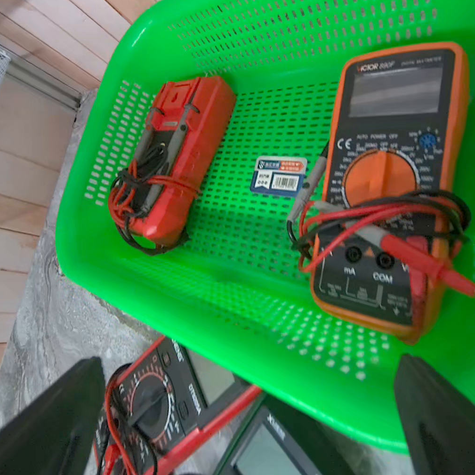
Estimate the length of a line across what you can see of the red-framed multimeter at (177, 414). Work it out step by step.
True size ≈ 9.2 cm
Opposite edges: (133, 363), (202, 444)
Apparent size = √((202 - 133)² + (444 - 363)²) = 106 px
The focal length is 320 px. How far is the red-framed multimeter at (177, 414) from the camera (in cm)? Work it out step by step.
Distance = focal length × true size / apparent size = 320 × 9.2 / 106 = 27.8 cm
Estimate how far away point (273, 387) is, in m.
0.15
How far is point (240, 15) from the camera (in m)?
0.28
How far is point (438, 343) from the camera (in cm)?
15.7
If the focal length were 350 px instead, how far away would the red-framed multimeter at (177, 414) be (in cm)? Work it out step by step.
Distance = focal length × true size / apparent size = 350 × 9.2 / 106 = 30.4 cm
